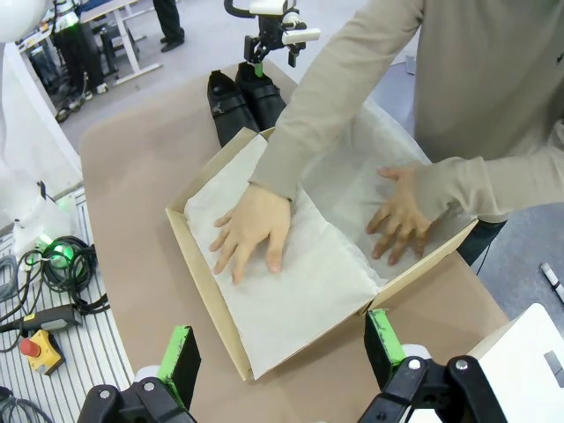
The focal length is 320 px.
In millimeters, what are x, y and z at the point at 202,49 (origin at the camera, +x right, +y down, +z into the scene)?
(-627, -1440, 2389)

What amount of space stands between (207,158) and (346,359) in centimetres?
49.0

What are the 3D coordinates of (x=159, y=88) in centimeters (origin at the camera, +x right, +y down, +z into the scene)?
(-88.6, -100.6, 218.6)

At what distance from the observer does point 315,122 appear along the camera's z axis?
42.6 cm

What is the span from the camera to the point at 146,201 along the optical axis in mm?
653

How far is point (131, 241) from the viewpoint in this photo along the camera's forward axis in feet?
1.991

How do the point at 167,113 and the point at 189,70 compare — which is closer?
the point at 167,113

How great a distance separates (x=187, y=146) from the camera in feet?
2.345

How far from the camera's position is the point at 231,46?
2336 millimetres

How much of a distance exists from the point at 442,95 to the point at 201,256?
0.491 m

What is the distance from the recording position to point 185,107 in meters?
0.797

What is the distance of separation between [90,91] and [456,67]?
284.1 cm

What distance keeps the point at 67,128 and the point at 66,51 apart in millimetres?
654

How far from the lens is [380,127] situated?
1.767 feet

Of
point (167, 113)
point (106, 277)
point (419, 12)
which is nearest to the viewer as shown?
point (419, 12)

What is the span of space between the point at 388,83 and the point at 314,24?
1077 millimetres

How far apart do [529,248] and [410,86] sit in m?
1.391

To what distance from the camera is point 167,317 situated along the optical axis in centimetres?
51.3

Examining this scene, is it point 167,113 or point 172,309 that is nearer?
point 172,309

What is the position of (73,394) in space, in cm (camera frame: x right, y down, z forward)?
(-41.6, 35.3, 49.7)

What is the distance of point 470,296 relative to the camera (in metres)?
0.432

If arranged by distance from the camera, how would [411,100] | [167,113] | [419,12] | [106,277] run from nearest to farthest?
[419,12] → [106,277] → [167,113] → [411,100]
